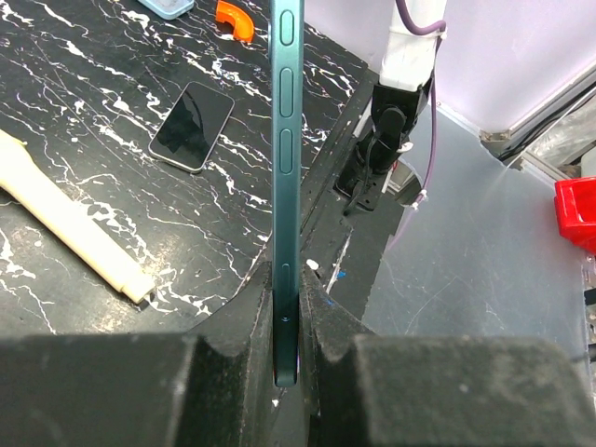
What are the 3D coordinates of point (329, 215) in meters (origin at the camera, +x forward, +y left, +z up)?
(0.515, -0.053, 0.015)

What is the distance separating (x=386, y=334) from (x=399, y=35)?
0.364 metres

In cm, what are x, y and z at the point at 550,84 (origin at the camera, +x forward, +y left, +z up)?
(66.8, -48.1, 26.4)

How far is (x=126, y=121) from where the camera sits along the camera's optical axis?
0.463m

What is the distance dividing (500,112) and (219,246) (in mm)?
651

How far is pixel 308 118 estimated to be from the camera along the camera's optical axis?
592 mm

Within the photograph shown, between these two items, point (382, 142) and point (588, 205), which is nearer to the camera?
point (382, 142)

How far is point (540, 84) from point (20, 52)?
83.9cm

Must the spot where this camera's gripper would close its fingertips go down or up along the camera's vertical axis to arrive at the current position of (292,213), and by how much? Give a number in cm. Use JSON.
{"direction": "up", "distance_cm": 2.2}

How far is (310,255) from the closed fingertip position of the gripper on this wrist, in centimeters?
32.6

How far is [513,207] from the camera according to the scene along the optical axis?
68.9 centimetres

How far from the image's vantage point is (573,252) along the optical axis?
69.0 cm

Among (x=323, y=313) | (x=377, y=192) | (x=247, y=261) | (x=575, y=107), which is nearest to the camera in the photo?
(x=323, y=313)

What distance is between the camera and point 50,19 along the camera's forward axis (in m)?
0.498

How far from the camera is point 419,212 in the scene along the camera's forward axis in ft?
1.919

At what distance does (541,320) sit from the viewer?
1.881ft

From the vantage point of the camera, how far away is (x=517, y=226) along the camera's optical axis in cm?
66.5

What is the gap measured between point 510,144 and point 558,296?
0.314m

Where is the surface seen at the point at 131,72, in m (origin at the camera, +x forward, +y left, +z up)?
(0.504, 0.222, 0.215)

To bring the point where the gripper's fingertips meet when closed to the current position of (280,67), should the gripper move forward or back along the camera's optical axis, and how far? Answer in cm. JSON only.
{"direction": "back", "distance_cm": 6.1}

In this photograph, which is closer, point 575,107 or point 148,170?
point 148,170

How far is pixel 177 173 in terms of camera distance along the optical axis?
1.492ft

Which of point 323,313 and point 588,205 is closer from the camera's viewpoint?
point 323,313

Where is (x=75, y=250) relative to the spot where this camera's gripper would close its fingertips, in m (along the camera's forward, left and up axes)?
(0.199, 0.205, -0.005)

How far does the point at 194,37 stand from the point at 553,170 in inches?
31.47

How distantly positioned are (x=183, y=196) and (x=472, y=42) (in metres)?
0.602

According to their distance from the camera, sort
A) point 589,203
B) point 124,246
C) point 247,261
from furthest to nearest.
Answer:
1. point 589,203
2. point 247,261
3. point 124,246
